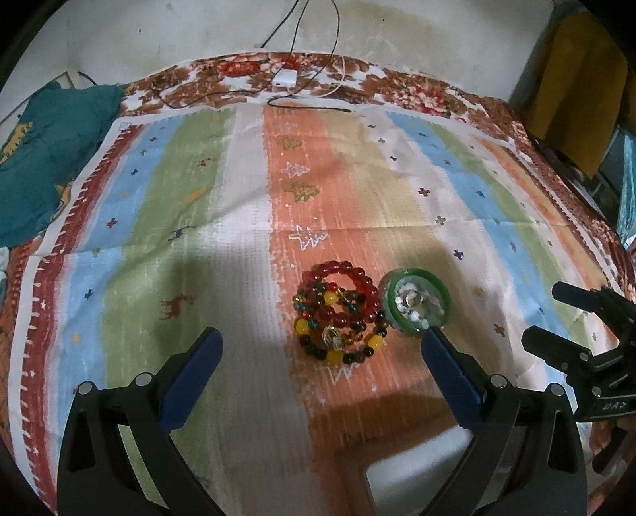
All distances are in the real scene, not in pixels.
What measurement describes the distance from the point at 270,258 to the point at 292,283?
3.6cm

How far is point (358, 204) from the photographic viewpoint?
0.308m

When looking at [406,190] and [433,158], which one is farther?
[433,158]

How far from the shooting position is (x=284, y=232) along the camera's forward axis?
265mm

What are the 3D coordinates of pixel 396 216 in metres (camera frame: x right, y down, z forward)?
(0.097, -0.060, 0.306)

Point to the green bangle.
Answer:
[417,301]

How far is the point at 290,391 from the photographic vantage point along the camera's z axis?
0.565 ft

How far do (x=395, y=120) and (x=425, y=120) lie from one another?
0.140 meters

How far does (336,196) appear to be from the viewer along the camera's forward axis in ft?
1.015

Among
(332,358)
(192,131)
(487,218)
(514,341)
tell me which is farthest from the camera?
(192,131)

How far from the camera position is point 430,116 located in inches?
23.94

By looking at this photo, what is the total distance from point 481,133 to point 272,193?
2.739ft

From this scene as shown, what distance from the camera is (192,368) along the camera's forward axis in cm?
7.7

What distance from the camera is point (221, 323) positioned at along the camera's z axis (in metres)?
0.198

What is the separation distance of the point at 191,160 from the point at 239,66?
537mm

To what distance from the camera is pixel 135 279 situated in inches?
7.75

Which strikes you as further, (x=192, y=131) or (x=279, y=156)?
(x=192, y=131)

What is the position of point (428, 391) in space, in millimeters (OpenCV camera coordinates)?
(96, 117, 185)
